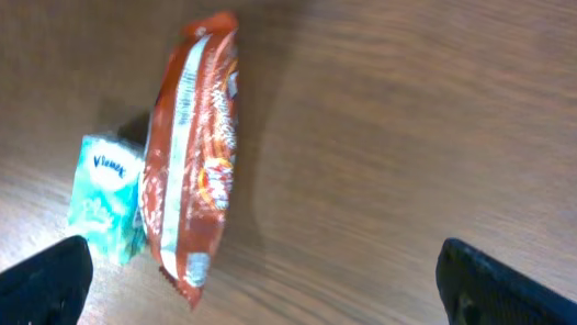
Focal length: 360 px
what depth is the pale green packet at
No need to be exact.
~228 millimetres.
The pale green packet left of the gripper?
Yep.
